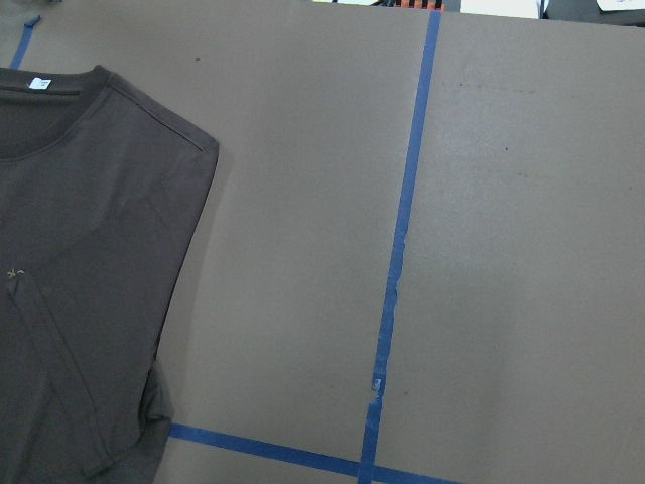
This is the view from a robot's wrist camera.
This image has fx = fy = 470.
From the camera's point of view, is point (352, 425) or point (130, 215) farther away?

point (130, 215)

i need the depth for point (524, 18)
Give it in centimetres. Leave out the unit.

42.6

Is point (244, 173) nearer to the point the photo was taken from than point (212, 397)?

no

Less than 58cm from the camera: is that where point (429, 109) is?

yes

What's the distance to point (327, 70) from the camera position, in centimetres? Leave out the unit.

43.0

